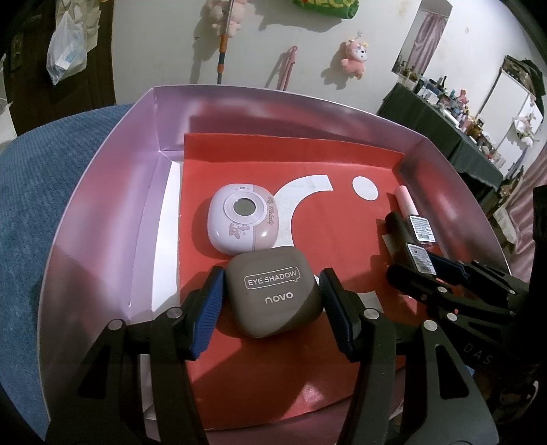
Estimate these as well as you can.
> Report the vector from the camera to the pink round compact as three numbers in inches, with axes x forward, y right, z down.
[4.9, -0.7, 0.0]
